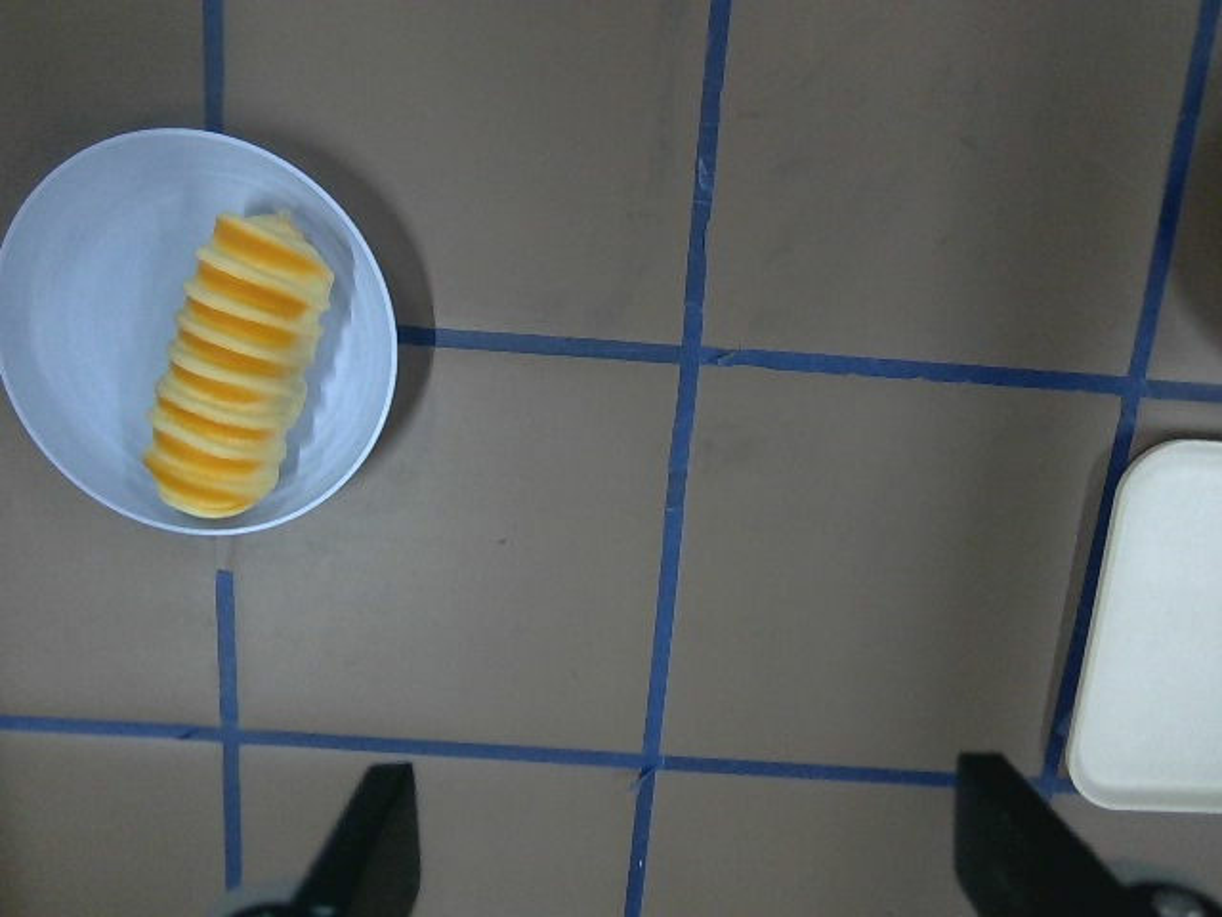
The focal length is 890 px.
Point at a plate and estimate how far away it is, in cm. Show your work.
Location: (104, 239)
Edge pixels: (198, 130), (198, 532)
Size in the image = 532 - 130 = 402 px
True size ≈ 20.0 cm
Depth = focal length * true size / size in the image = 890 * 20.0 / 402 = 44.3 cm
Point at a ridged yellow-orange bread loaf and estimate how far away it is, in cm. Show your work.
Location: (231, 390)
Edge pixels: (196, 514), (281, 214)
Size in the image = sqrt((281 - 196)^2 + (514 - 214)^2) = 312 px
True size ≈ 15.4 cm
Depth = focal length * true size / size in the image = 890 * 15.4 / 312 = 43.9 cm
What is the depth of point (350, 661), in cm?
50.8
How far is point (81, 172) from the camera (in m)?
0.42
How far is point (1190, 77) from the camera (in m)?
0.44
